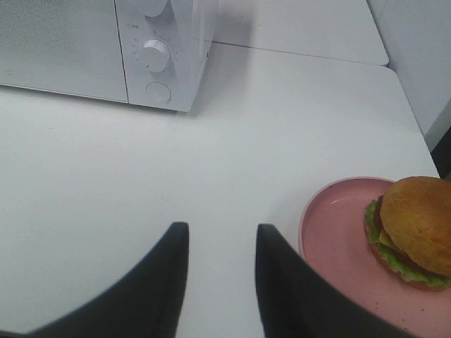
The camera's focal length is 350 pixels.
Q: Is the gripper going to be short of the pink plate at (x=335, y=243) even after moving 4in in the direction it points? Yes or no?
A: Yes
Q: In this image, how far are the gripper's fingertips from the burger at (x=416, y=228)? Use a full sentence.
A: The burger at (x=416, y=228) is located 26.8cm from the end effector's fingertips.
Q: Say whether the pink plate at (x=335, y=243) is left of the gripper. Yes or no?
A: No
